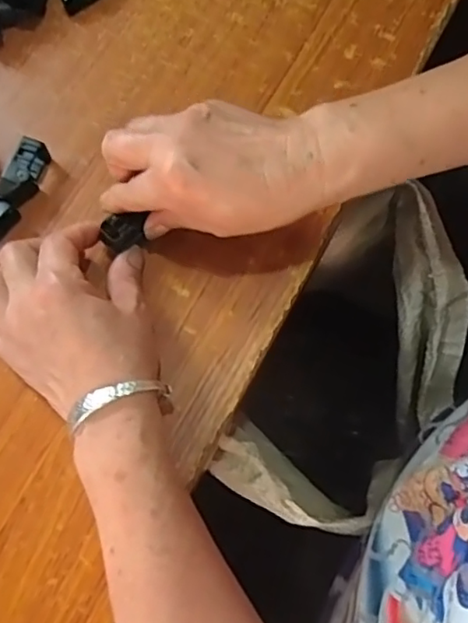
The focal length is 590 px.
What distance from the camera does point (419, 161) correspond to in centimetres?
32.2

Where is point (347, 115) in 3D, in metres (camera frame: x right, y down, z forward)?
(0.063, -0.109, 0.320)

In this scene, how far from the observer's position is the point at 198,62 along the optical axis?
0.447 m

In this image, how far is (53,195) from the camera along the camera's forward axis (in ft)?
1.379

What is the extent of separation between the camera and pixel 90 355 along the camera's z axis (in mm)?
321

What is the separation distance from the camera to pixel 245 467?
1.454 ft

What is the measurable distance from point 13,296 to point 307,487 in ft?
0.910

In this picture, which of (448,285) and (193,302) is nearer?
(193,302)

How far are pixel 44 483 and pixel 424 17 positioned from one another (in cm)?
44.2

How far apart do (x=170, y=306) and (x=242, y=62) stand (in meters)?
0.204

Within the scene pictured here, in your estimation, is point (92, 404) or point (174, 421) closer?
point (92, 404)

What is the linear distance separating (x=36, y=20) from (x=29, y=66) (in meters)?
0.046

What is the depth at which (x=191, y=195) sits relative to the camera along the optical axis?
1.063 ft

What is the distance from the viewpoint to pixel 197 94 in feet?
1.453

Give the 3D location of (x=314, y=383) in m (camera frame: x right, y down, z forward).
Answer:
(0.090, 0.079, 0.669)

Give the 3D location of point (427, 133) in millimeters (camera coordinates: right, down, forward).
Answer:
(102, -95, 310)

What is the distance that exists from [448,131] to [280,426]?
1.356 ft

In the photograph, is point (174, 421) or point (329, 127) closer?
point (329, 127)

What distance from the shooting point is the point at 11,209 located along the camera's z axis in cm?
40.3

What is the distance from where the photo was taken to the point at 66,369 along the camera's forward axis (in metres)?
0.327

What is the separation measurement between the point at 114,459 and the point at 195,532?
0.186 ft

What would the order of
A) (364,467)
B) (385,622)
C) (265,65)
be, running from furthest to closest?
(364,467), (265,65), (385,622)

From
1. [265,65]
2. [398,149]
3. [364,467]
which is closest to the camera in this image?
[398,149]
